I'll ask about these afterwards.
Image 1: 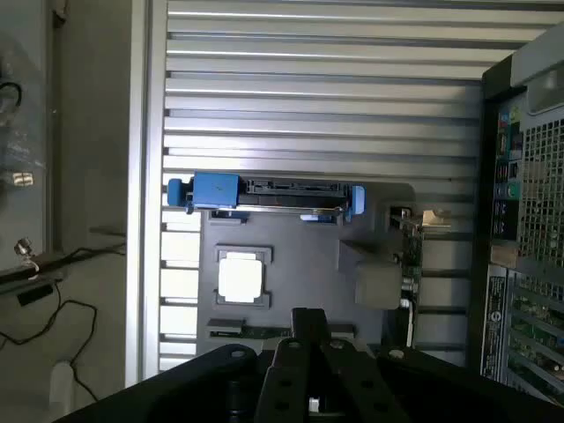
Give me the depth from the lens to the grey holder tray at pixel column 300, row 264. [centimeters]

35.7

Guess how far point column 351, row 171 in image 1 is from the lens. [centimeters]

36.1

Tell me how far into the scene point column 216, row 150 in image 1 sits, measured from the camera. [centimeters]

36.5

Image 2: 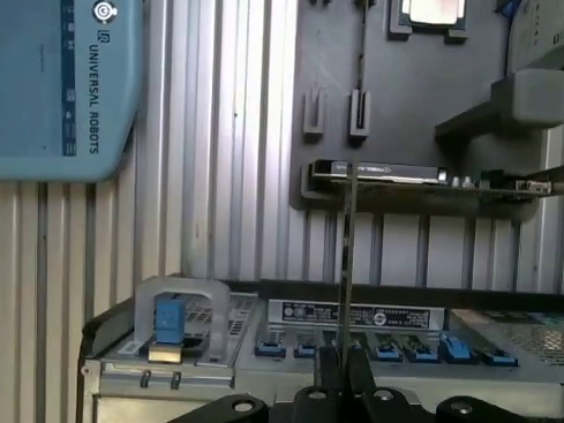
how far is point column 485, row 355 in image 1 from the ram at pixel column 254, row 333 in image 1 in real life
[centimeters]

23.3

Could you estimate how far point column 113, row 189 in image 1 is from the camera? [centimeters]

120.3

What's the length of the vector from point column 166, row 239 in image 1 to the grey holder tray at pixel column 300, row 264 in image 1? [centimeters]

14.4

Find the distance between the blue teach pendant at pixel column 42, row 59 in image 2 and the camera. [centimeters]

34.9

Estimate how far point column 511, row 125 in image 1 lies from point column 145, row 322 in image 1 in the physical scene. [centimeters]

41.3

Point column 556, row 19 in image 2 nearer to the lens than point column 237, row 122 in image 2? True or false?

True

